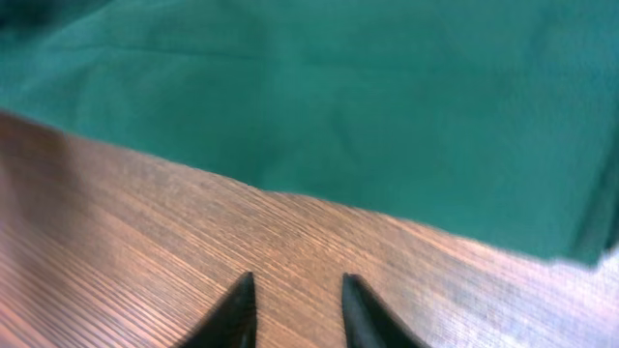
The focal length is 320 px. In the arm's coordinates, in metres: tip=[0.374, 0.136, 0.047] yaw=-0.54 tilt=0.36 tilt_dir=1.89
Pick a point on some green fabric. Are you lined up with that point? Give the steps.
Green fabric: pixel (420, 110)
Spot straight below the gripper: (341, 222)
Error right in the picture ≈ 0.032 m
Error up in the picture ≈ 0.053 m
Picture right, in the arm's axes = (cos(yaw), sin(yaw)) = (cos(-0.54), sin(-0.54)) = (0.858, -0.514)
Picture up, in the arm's axes = (-sin(yaw), cos(yaw)) = (0.514, 0.858)
Move = error right · picture right + error up · picture up = 0.032 · (0.858, -0.514) + 0.053 · (0.514, 0.858) = (0.055, 0.029) m
Target = tip + move = (0.374, 0.136) + (0.055, 0.029) = (0.429, 0.165) m
Distance to move = √(0.055² + 0.029²) = 0.062 m
Lined up (within 0.02 m)? 0.062 ≥ 0.02, so no
